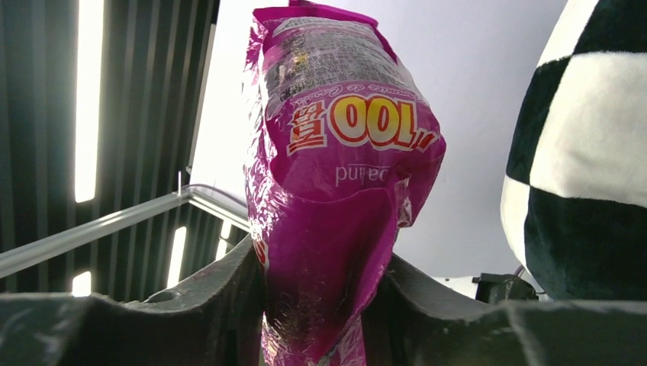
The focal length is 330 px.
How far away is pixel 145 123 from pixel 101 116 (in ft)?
0.91

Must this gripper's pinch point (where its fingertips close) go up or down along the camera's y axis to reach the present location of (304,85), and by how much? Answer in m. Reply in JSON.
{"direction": "up", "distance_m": 0.049}

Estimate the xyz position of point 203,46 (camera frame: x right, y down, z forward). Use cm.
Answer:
(-85.6, -98.9, 232.7)

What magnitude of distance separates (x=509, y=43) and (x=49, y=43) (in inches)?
81.92

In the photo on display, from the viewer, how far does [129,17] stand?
1883 millimetres

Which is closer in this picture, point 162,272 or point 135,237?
point 135,237

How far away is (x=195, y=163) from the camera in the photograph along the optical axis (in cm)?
97.2

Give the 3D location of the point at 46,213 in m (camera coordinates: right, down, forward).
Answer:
(-1.669, 0.172, 1.957)

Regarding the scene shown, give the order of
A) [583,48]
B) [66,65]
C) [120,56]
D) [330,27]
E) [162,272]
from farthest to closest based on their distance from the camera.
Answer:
[162,272] → [120,56] → [66,65] → [583,48] → [330,27]

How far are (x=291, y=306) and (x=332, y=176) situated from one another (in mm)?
42

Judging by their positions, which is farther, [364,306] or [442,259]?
[442,259]

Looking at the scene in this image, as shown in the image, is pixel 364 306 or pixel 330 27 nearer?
pixel 364 306

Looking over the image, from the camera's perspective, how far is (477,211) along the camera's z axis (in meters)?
0.74

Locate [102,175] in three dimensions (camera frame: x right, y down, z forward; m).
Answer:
(-1.449, -0.062, 2.139)

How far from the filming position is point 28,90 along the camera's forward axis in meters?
1.67

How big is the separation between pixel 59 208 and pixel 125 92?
82.0cm

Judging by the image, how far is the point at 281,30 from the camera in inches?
4.45

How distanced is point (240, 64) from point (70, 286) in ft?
8.21

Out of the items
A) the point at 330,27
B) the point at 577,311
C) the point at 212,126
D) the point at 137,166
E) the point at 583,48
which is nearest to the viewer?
the point at 577,311

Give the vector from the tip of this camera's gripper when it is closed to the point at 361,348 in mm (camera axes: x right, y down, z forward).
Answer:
(17, 37, -34)

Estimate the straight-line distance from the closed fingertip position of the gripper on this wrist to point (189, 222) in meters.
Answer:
3.30

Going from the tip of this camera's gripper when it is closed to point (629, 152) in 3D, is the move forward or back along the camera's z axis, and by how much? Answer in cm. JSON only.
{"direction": "forward", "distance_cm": 15.5}

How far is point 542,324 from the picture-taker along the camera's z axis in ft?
0.10

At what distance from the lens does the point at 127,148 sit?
7.214ft

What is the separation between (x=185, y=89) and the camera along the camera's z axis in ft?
7.76

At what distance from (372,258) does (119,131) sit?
2.46 m

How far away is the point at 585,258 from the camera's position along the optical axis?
319 mm
